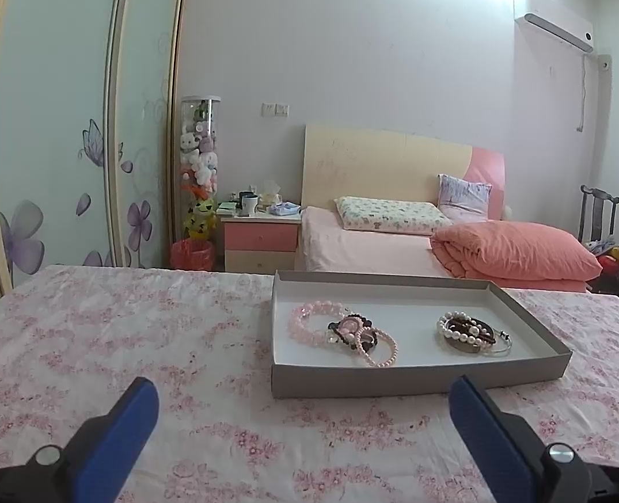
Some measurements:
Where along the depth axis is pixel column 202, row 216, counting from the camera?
2.112 metres.

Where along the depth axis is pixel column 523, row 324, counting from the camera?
0.395 metres.

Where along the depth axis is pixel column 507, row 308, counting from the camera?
0.437 metres.

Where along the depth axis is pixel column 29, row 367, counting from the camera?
0.260 metres.

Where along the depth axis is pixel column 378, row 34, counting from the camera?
2.054 metres.

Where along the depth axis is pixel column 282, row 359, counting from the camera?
0.330 metres.

